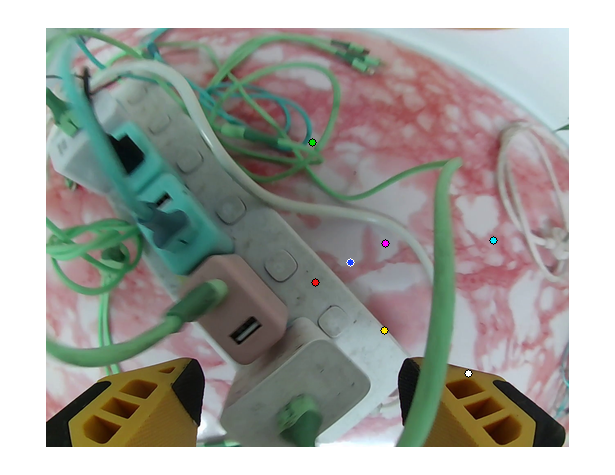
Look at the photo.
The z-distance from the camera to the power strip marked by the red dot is 6 in.
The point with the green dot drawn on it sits 8 in from the camera.
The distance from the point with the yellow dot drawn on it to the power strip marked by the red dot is 2 in.
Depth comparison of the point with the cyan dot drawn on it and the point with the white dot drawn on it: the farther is the point with the cyan dot drawn on it.
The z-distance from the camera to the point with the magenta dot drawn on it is 7 in.
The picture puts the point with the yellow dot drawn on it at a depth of 6 in.
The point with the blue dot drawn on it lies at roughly 7 in from the camera.
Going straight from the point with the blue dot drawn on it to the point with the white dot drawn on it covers 5 in.
